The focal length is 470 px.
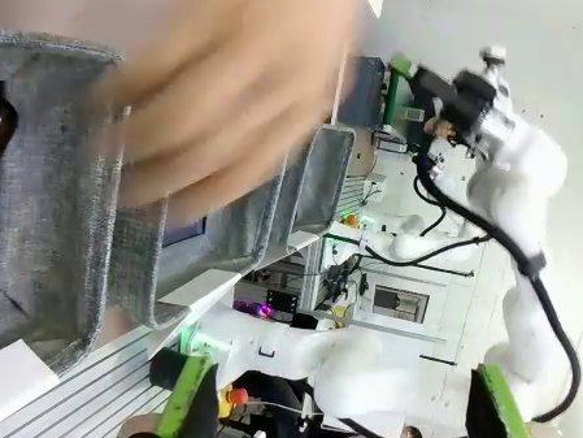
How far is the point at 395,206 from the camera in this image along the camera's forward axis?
3.028 meters

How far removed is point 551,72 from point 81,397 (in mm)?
3700

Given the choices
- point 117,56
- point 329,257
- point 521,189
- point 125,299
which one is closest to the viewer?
point 117,56

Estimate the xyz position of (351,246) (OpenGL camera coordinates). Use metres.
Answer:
(0.261, -0.118, -2.051)

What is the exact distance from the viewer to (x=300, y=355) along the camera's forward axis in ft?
3.039

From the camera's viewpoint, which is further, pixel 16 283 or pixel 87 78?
pixel 16 283

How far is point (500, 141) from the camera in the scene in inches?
26.83

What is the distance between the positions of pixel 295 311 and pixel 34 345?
1778 millimetres

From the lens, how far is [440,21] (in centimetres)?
334.5

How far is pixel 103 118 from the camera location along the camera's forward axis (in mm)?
293

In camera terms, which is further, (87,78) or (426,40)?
(426,40)

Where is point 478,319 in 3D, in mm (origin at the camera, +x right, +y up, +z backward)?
(1409, -741, -3301)

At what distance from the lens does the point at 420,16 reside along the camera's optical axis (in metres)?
3.386

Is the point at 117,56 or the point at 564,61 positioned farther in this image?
the point at 564,61

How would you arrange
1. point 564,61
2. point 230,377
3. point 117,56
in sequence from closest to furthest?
point 117,56
point 230,377
point 564,61

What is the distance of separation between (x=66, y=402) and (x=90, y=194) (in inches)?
17.69

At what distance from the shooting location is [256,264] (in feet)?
2.083

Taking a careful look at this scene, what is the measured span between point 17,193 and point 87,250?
7.1 cm

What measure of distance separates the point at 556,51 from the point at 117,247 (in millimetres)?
3738

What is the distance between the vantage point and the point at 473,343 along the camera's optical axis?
3.339 metres

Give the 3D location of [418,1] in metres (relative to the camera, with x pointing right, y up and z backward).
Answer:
(0.980, 1.730, -3.369)

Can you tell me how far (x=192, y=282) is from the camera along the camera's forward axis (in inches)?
21.90

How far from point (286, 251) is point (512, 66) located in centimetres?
324.2
